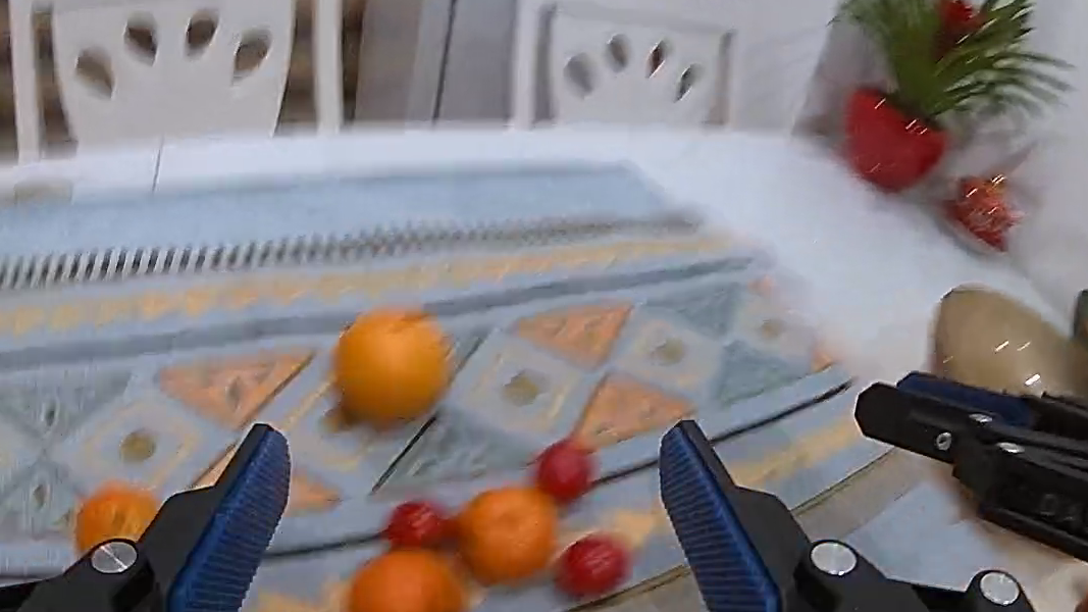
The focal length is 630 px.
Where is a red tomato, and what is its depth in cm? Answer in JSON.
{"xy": [591, 565], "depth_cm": 23.7}
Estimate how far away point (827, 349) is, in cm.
40.2
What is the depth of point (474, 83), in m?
1.23
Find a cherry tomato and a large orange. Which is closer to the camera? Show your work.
Cherry tomato: pixel (421, 523), depth: about 24.2 cm
Large orange: pixel (405, 598), depth: about 20.0 cm
Compare the depths: 20.0 < 24.2
Closer: large orange
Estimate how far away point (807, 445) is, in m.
0.33
